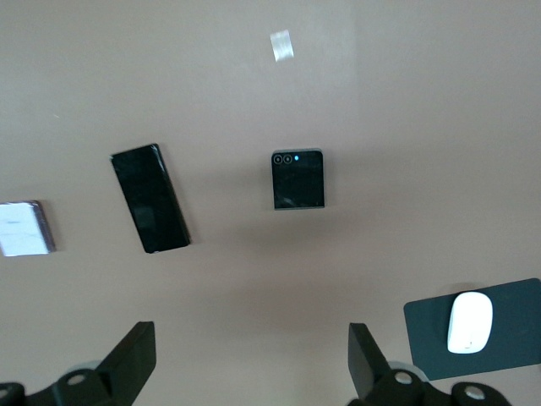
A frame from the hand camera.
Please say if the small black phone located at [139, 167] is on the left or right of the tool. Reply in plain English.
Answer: Looks like left.
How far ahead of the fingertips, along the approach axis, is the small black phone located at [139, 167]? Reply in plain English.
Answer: Estimated 31.2 centimeters.
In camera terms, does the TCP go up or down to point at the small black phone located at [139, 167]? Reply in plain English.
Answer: Up, in the image.
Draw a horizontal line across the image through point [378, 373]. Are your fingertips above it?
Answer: Yes.
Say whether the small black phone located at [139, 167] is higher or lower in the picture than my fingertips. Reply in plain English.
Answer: In the picture, the small black phone located at [139, 167] appears higher than the fingertips.
